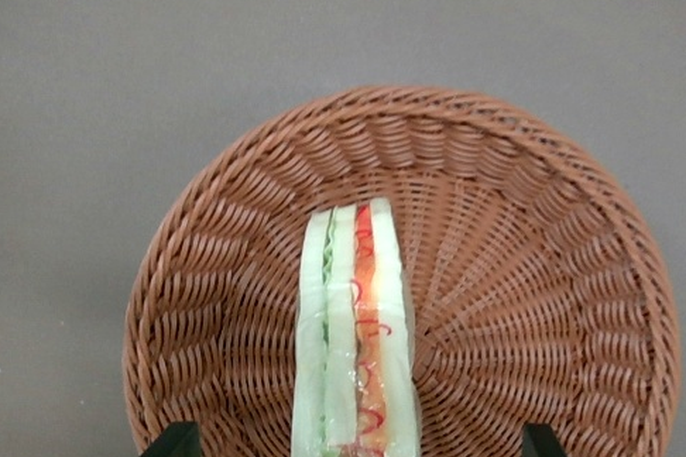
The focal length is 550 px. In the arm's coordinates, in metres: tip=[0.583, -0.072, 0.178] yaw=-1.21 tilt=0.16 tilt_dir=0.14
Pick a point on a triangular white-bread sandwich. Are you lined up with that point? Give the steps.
Triangular white-bread sandwich: pixel (352, 350)
Going straight down, the gripper lands at: (370, 380)
Offset right in the picture ≈ -0.007 m
Offset up in the picture ≈ 0.011 m
Picture right, in the arm's axes = (cos(yaw), sin(yaw)) = (cos(-1.21), sin(-1.21)) = (0.353, -0.936)
Picture up, in the arm's axes = (-sin(yaw), cos(yaw)) = (0.936, 0.353)
Move = offset right × picture right + offset up × picture up = -0.007 × (0.353, -0.936) + 0.011 × (0.936, 0.353) = (0.008, 0.010) m
Goal = tip + move = (0.583, -0.072) + (0.008, 0.010) = (0.591, -0.062) m
Distance to move = √(0.008² + 0.010²) = 0.013 m
Lined up (within 0.02 m)? 0.013 < 0.02, so yes
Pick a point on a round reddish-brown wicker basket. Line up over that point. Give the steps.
Round reddish-brown wicker basket: pixel (545, 278)
Going straight down, the gripper lands at: (370, 380)
Offset right in the picture ≈ 0.102 m
Offset up in the picture ≈ 0.036 m
Picture right, in the arm's axes = (cos(yaw), sin(yaw)) = (cos(-1.21), sin(-1.21)) = (0.353, -0.936)
Picture up, in the arm's axes = (-sin(yaw), cos(yaw)) = (0.936, 0.353)
Move = offset right × picture right + offset up × picture up = 0.102 × (0.353, -0.936) + 0.036 × (0.936, 0.353) = (0.070, -0.083) m
Goal = tip + move = (0.583, -0.072) + (0.070, -0.083) = (0.653, -0.155) m
Distance to move = √(0.070² + (-0.083)²) = 0.109 m
Lined up already (within 0.02 m)? 0.109 ≥ 0.02, so no
